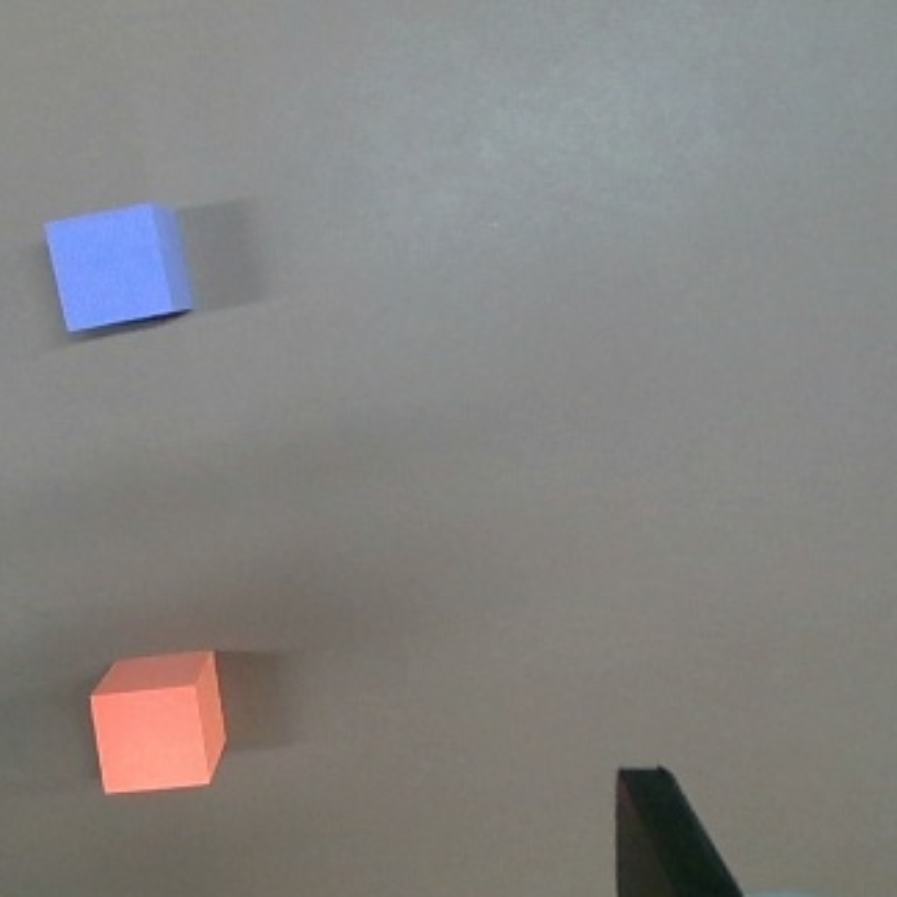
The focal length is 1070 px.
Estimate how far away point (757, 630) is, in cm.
65.7
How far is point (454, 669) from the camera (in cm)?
66.6
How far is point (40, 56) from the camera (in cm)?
62.1
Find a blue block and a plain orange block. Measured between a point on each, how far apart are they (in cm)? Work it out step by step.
Blue block: pixel (120, 258), depth: about 57.7 cm
Plain orange block: pixel (155, 707), depth: about 60.9 cm
Offset in the image plane: about 25.3 cm
Depth offset = 60.9 - 57.7 = 3.2 cm
Total distance = sqrt(offset in the image plane^2 + depth offset^2) = sqrt(25.3^2 + 3.2^2) = 25.5 cm
